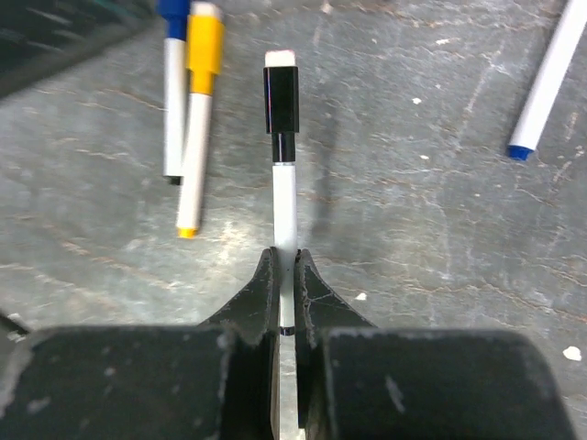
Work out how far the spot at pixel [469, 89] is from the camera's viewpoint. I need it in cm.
15.8 centimeters

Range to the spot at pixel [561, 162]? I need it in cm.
15.5 centimeters

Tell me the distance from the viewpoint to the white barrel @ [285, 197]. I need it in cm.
13.8 centimeters

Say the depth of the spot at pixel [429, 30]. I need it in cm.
15.9 centimeters

